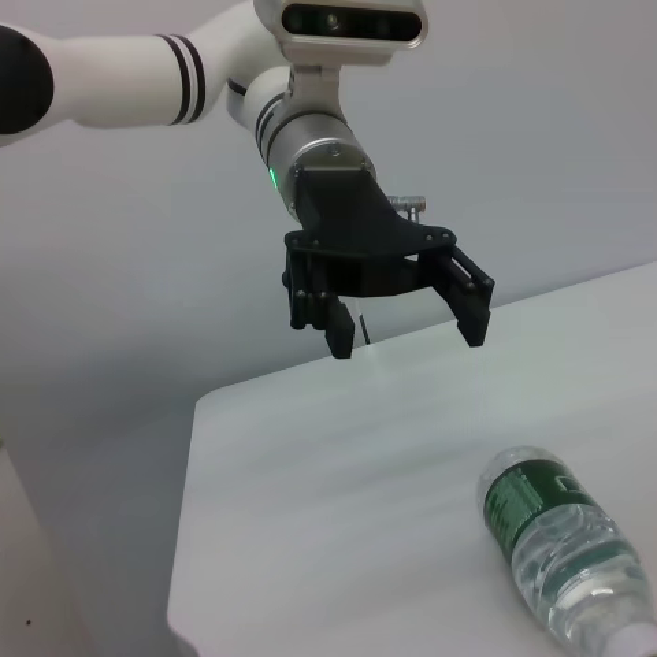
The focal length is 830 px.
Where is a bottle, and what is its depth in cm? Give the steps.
Position in the image: (568, 549)
Edges: (516, 588), (624, 536)
Apparent size = sqrt((624 - 516)^2 + (588 - 536)^2) = 120 px
Real size: about 6.3 cm
Distance = focal length * real size / apparent size = 830 * 6.3 / 120 = 43.6 cm
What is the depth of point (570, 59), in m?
0.850
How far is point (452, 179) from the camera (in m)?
0.867
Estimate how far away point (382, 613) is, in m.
0.477
